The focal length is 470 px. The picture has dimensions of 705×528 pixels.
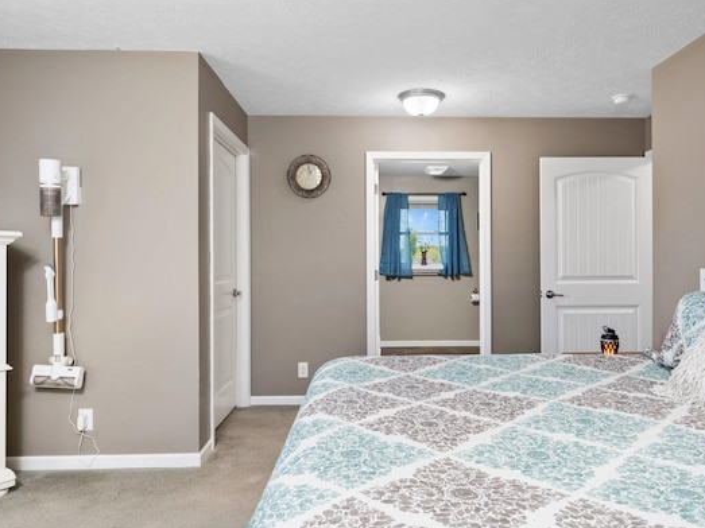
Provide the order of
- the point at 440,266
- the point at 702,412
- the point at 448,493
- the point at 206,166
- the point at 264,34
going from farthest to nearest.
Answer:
the point at 440,266 → the point at 206,166 → the point at 264,34 → the point at 702,412 → the point at 448,493

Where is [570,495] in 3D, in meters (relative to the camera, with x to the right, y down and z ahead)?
(0.43, 0.46, 0.92)

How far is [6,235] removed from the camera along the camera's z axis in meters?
2.47

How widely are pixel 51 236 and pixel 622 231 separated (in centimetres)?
390

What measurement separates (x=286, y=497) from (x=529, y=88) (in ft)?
10.2

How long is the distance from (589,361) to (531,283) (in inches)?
72.0

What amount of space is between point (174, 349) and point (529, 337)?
269 centimetres

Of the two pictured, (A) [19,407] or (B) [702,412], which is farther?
(A) [19,407]

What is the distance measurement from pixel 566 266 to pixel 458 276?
2.88m

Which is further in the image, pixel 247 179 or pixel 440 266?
pixel 440 266

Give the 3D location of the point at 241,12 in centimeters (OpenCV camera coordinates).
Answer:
(-52, -120, 228)

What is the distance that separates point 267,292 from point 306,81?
5.56 ft

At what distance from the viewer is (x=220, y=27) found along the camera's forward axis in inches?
96.3

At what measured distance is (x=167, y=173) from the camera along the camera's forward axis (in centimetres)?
280

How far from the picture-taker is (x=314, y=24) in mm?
2376

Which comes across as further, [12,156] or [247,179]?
[247,179]

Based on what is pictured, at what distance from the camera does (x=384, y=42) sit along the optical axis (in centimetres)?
256

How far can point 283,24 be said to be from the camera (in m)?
2.39

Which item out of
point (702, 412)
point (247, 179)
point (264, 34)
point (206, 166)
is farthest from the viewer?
point (247, 179)

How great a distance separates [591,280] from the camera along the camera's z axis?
3.62 m

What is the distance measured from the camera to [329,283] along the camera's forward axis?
12.9 ft

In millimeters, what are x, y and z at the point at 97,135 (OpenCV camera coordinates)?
(-1447, -735, 2787)

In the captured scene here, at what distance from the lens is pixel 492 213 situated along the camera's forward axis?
3.86 meters
